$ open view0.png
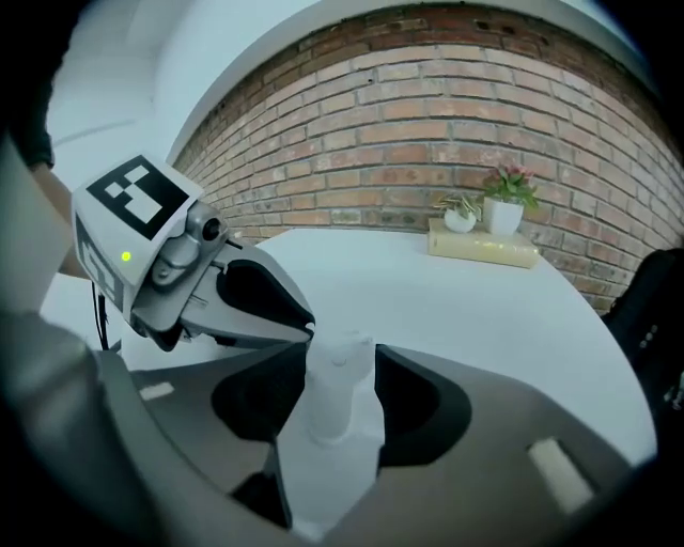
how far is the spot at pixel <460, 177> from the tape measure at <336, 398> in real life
0.488 meters.
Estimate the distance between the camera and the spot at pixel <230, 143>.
0.570 meters.
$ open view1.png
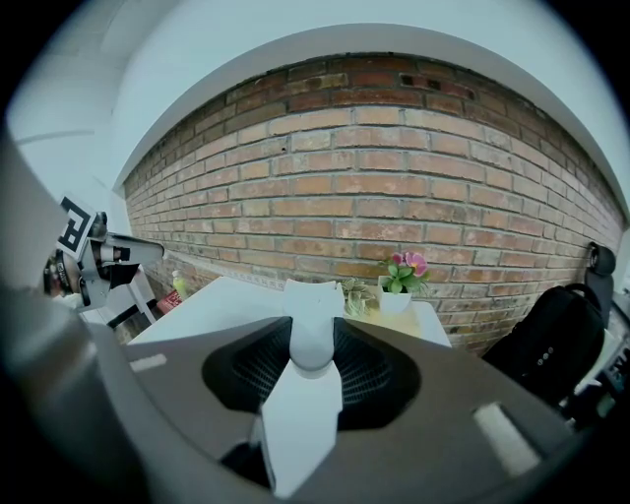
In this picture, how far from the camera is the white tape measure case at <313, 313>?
0.105 meters.
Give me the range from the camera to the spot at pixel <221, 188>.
0.455 meters.
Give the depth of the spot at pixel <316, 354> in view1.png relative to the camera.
0.092 meters.
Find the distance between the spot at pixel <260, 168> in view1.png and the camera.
0.399 meters.
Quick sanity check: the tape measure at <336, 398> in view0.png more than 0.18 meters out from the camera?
No.
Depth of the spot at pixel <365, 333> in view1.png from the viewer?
0.072 meters.
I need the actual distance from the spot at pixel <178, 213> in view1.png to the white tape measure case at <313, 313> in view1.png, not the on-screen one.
0.844 meters.
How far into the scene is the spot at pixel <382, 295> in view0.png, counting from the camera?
0.216 meters.
